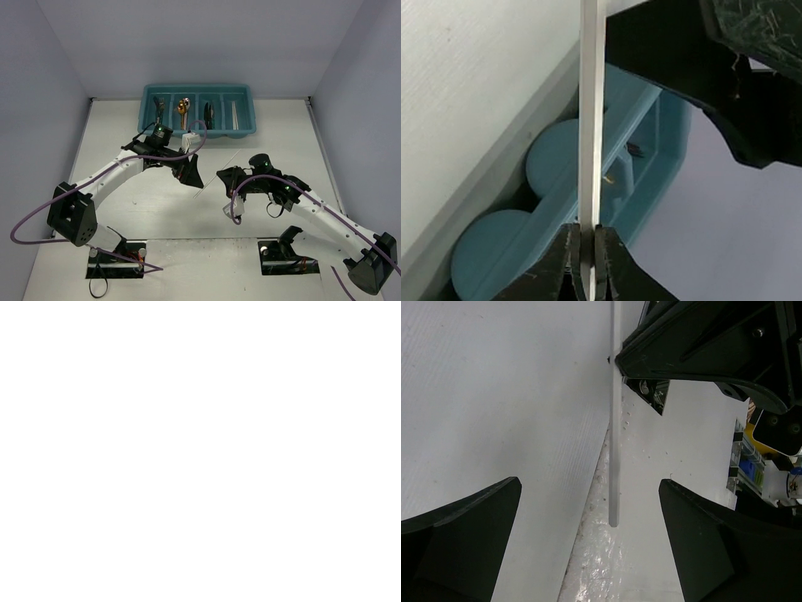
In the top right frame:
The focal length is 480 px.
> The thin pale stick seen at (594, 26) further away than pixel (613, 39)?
No
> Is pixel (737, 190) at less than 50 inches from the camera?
Yes
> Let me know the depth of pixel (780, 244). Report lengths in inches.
27.5
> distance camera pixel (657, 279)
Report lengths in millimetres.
692
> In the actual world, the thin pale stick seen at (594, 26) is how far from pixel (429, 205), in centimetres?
30.3
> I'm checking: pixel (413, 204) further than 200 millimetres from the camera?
Yes
